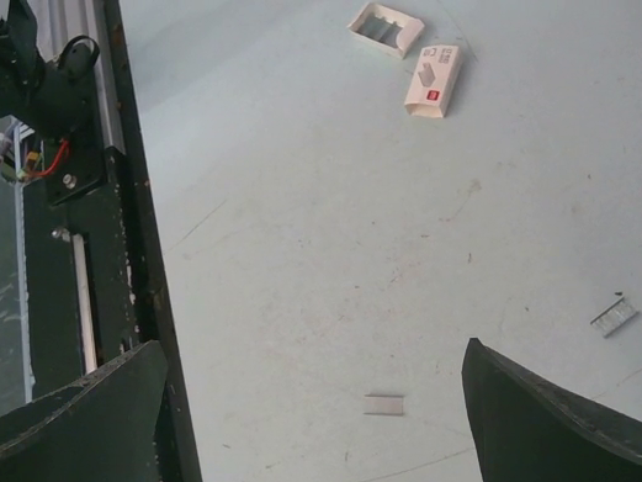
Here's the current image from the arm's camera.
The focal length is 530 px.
Measure the width of the small white labelled box at x=438, y=64 from the image. Tell me briefly. -> I'd estimate 3.2 cm.
